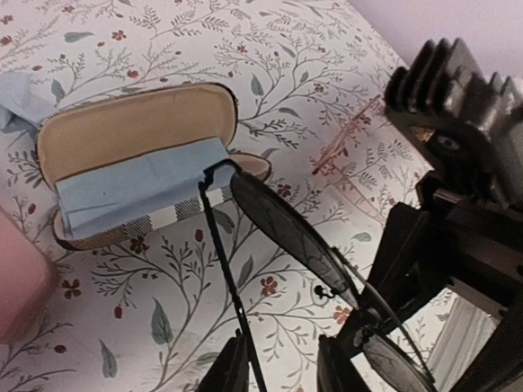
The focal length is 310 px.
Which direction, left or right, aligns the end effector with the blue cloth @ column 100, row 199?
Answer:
left
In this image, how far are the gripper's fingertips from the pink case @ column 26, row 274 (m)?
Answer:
about 0.152 m
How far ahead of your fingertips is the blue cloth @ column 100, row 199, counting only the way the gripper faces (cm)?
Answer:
about 10.0 cm
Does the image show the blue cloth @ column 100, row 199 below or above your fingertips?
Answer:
above
